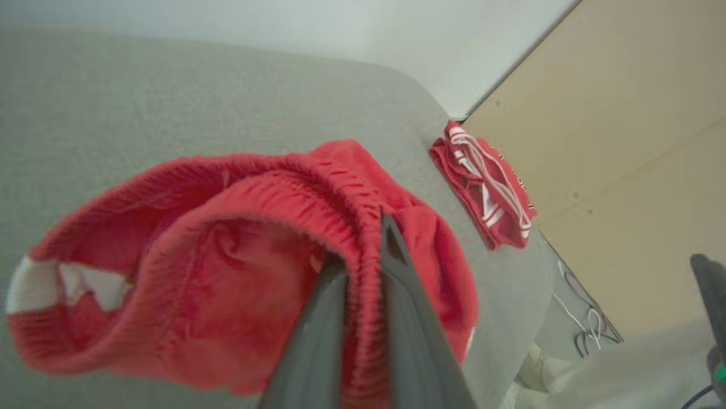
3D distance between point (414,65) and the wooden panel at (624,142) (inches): 32.5
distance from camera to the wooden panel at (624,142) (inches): 37.2
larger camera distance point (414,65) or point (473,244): point (414,65)
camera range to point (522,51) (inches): 40.5
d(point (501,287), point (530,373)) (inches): 19.0
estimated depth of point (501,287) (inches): 13.4
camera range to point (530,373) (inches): 25.5
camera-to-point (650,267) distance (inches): 38.3
